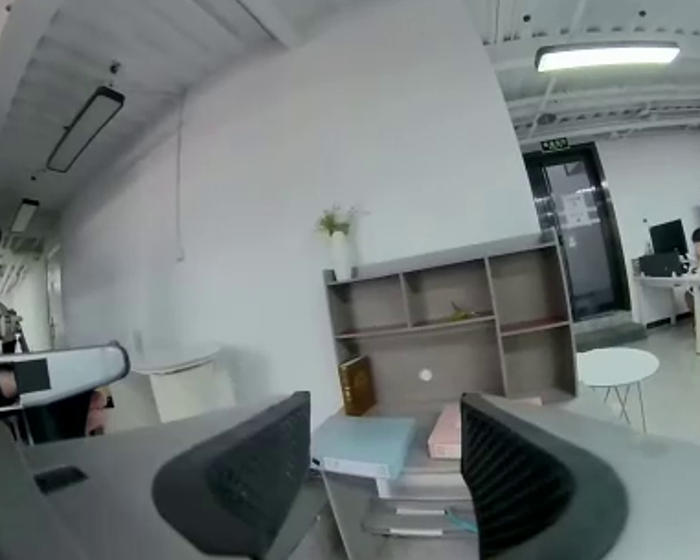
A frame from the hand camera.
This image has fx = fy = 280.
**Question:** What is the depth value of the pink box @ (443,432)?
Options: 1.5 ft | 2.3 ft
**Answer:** 2.3 ft

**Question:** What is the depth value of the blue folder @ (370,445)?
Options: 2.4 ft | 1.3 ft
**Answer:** 2.4 ft

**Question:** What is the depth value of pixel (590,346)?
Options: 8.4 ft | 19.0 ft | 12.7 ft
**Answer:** 8.4 ft

